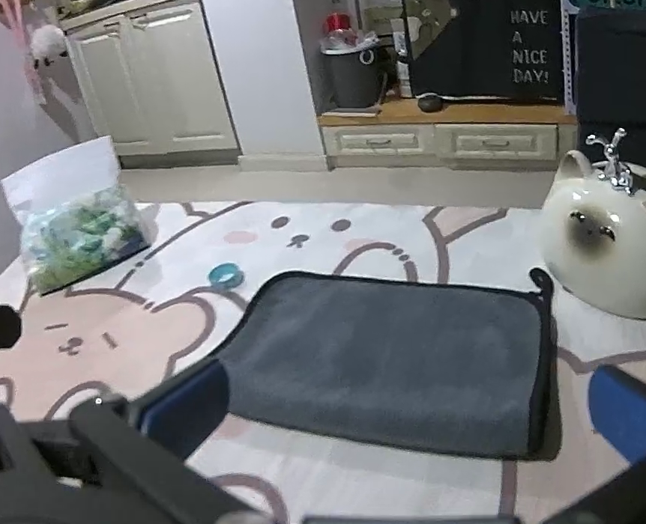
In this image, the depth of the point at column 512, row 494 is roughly 358 millimeters.
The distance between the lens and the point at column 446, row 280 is 562 millimeters.
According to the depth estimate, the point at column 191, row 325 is 597 millimeters from the camera.
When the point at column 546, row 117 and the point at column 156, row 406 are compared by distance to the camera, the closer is the point at column 156, row 406.
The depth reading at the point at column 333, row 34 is 2265 millimeters.
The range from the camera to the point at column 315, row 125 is 2383 millimeters.
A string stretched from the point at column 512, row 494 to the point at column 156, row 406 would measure 332 millimeters.
